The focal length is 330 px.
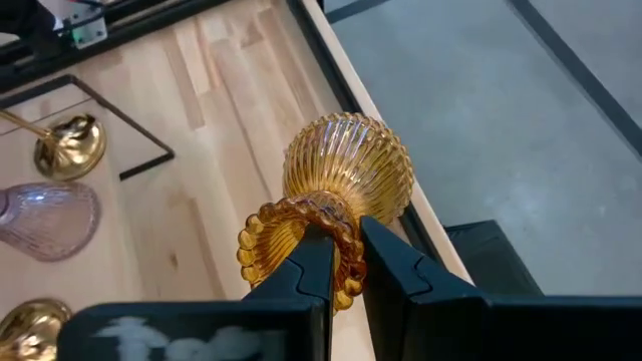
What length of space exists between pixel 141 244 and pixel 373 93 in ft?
4.010

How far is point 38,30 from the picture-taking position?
0.474 m

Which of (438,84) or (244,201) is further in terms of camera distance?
(438,84)

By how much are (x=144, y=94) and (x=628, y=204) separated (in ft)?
5.252

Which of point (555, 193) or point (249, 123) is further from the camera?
point (555, 193)

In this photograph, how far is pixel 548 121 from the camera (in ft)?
4.381

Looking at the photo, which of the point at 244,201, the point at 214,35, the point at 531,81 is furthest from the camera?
the point at 531,81

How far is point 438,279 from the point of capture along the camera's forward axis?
66 millimetres

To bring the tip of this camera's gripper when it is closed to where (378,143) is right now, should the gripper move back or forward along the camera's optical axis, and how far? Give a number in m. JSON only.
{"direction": "forward", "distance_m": 0.021}

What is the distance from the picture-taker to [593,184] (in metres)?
1.240

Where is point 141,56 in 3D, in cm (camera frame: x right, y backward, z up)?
(-28.6, -52.0, 19.8)

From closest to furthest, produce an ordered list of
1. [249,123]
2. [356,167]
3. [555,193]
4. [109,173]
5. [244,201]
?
[356,167] < [109,173] < [244,201] < [249,123] < [555,193]

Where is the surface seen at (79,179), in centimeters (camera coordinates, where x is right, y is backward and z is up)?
(-21.7, -29.3, 0.0)

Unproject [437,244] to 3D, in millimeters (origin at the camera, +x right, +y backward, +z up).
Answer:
(137, -377, -75)

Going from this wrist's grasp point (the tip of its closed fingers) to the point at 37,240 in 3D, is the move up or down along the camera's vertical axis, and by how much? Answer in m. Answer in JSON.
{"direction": "down", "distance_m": 0.029}

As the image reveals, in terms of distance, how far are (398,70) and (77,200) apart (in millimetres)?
1423

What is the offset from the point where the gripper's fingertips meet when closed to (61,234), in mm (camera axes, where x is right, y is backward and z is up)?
(-218, -151, -26)

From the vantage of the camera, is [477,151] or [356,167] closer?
[356,167]

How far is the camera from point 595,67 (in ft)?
4.564

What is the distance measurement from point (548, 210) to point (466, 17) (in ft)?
3.131

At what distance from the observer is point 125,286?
25.8cm

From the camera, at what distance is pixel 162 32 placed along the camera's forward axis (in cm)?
53.3

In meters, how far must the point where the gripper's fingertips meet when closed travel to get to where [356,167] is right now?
0.028

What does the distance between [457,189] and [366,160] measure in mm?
1268

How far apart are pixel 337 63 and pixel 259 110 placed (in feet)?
0.429

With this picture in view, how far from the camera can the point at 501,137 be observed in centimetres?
133.2

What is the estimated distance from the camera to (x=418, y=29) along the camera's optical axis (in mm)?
1540
